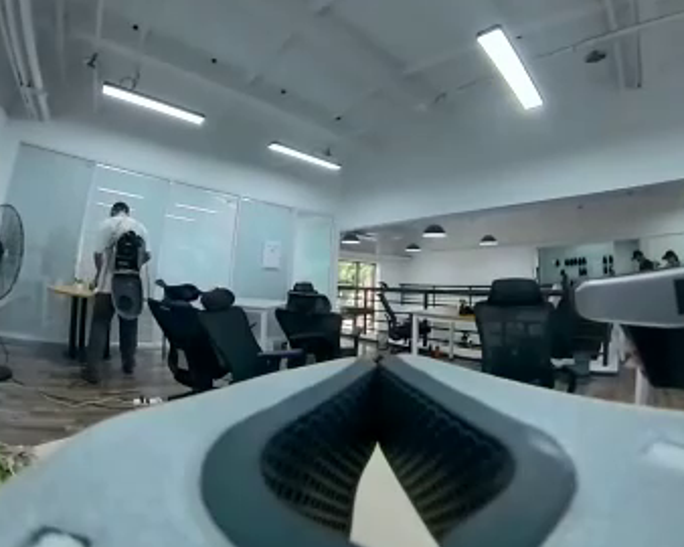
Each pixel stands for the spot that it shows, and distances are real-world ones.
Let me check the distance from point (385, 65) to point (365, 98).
About 0.81 metres
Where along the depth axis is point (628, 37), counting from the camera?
About 1.65 metres
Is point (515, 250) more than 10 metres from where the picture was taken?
No
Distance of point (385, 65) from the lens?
About 3.09 metres
